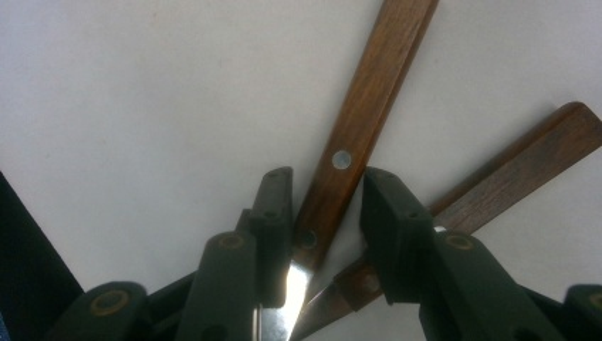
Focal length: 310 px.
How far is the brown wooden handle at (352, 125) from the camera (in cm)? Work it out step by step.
Actual size ≈ 1.2 cm
Edge pixels: (338, 119), (377, 136)
Apparent size = √((377 − 338)² + (136 − 119)²) = 43 px
Distance = focal length × actual size / apparent size = 310 × 1.2 / 43 = 8.7 cm
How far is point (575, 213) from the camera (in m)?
0.11
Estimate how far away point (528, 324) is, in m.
0.04
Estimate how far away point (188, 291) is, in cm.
6.2
